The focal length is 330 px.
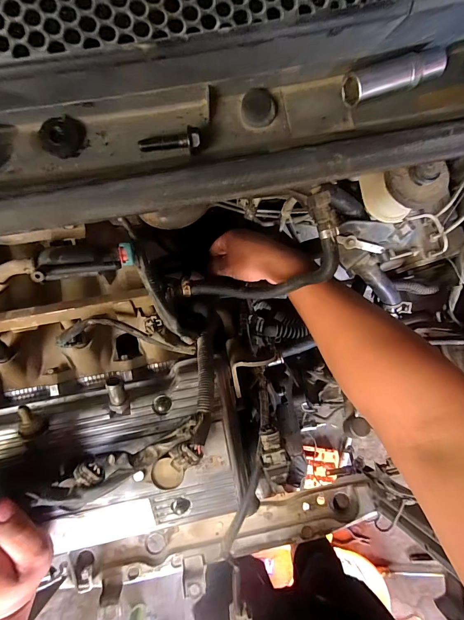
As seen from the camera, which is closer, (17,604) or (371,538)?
(17,604)

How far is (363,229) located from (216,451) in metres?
0.282

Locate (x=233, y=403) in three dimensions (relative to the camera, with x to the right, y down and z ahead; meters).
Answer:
(0.002, 0.113, 0.397)

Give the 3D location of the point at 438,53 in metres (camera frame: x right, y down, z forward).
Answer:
(0.104, -0.129, 0.165)

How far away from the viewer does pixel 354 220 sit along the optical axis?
0.347 m

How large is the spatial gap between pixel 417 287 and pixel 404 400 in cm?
20.4

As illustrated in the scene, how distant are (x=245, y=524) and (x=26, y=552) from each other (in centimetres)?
61.1

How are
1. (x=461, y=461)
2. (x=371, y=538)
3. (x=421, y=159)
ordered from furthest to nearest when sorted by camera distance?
(x=371, y=538) > (x=461, y=461) > (x=421, y=159)

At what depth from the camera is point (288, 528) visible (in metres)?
0.772

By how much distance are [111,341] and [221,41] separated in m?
0.355

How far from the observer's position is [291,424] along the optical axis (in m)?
0.478

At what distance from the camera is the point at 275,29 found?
0.411ft

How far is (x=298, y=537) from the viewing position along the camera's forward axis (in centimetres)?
76.5

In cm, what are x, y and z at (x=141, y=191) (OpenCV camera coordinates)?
(-4.0, -5.3, 14.5)

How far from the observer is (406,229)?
0.352m

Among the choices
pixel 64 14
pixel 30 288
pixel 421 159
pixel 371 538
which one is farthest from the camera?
pixel 371 538

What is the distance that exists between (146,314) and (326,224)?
0.213m

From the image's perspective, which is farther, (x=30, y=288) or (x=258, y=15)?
(x=30, y=288)

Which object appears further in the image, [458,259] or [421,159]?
[458,259]

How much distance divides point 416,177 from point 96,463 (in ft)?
1.211

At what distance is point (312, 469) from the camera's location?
130.3cm

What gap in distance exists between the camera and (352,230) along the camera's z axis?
0.350 m

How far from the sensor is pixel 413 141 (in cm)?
15.5
